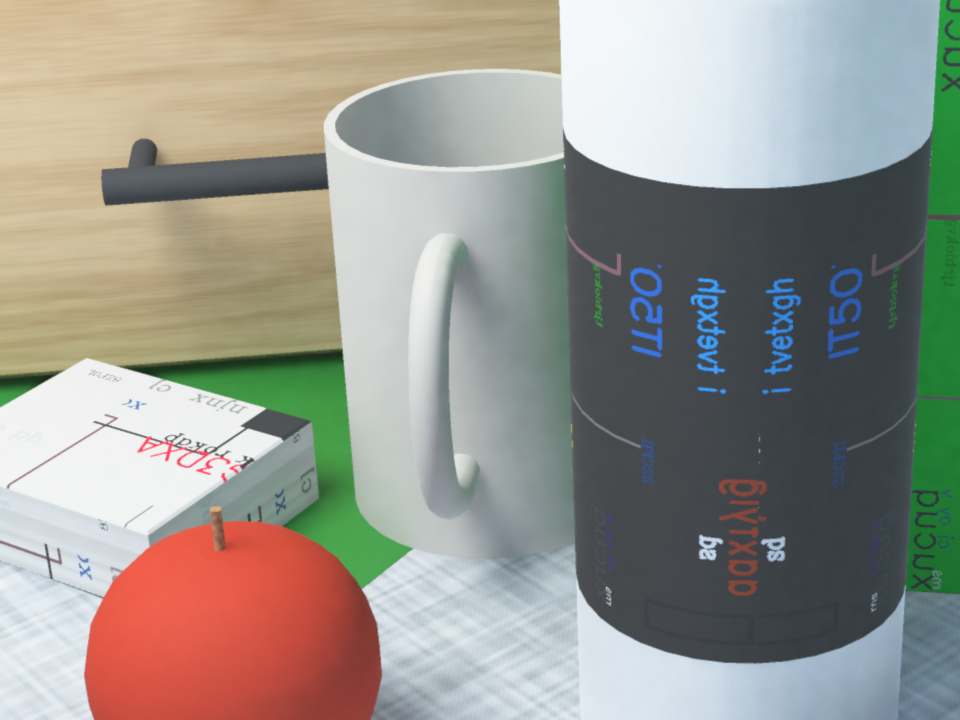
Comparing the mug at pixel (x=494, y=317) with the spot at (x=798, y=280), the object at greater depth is the mug at pixel (x=494, y=317).
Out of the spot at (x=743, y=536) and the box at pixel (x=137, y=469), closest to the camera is the spot at (x=743, y=536).
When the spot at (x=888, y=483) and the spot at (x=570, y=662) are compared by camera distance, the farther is the spot at (x=570, y=662).
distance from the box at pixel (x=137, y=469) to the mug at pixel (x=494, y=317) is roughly 11.1 cm
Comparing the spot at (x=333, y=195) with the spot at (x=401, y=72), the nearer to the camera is the spot at (x=333, y=195).
